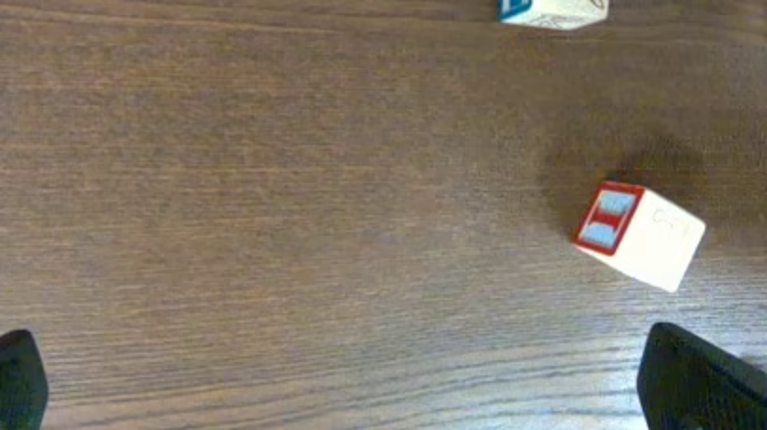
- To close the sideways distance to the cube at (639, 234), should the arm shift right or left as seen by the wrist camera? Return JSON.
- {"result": "right"}
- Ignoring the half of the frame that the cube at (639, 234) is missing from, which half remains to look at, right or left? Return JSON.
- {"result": "right"}
